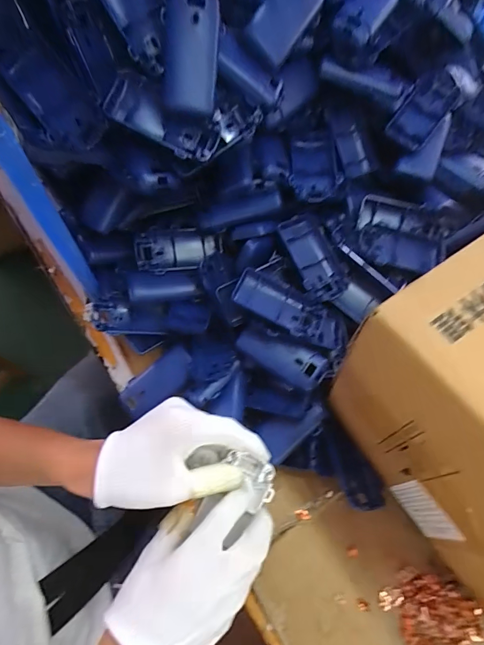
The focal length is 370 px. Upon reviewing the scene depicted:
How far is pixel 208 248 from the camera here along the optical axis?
0.44m

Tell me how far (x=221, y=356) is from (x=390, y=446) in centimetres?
18.7

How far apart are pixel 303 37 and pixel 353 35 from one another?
0.06m

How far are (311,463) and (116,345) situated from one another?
0.26 m

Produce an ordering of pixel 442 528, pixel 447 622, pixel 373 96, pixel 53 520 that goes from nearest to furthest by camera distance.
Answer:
pixel 442 528, pixel 447 622, pixel 373 96, pixel 53 520

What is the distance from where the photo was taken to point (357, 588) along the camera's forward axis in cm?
35.4

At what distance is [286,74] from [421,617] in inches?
20.85

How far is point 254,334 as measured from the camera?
0.39 meters

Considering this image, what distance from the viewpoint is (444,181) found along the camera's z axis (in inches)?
16.91

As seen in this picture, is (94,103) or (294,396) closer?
(94,103)

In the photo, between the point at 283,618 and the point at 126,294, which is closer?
the point at 283,618

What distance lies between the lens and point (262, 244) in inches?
15.82

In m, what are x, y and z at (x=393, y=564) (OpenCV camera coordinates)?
(0.147, 0.234, 0.363)

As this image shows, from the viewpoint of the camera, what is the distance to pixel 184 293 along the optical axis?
1.370ft

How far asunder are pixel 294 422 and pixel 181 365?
0.443ft

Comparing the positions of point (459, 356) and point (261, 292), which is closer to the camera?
point (459, 356)

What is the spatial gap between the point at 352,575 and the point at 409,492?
106mm

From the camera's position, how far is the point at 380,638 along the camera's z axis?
33.9 cm

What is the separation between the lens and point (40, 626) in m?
0.37

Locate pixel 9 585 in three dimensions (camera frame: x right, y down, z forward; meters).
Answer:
(-0.220, 0.249, 0.354)

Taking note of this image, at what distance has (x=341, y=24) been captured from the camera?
0.37 m

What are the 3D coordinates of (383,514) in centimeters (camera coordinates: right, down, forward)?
(14.4, 19.6, 38.2)

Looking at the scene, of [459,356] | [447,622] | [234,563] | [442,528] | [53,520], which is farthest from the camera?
[53,520]
